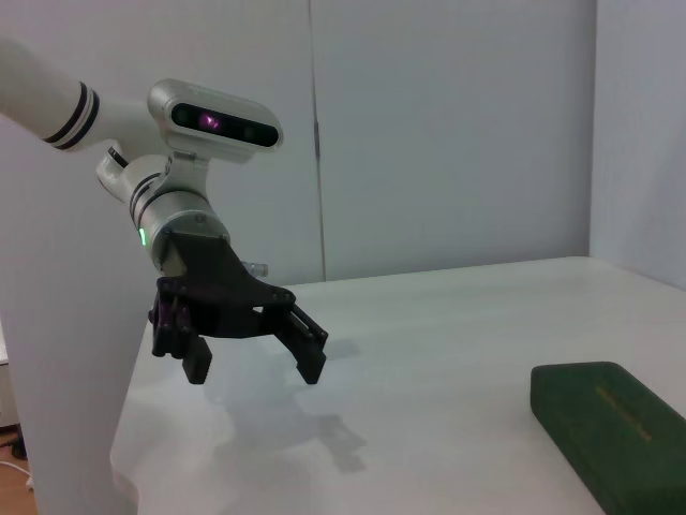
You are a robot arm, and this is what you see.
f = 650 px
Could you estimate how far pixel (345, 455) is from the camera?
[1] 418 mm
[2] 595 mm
1
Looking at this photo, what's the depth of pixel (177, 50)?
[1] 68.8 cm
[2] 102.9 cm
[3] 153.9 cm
1
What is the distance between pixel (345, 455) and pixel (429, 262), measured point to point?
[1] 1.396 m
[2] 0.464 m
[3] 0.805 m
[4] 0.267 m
2
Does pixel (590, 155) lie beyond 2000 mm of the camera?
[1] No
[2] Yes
1
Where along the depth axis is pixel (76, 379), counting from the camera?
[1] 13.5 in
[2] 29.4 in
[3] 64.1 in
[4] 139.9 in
2
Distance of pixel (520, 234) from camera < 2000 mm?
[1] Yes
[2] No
1
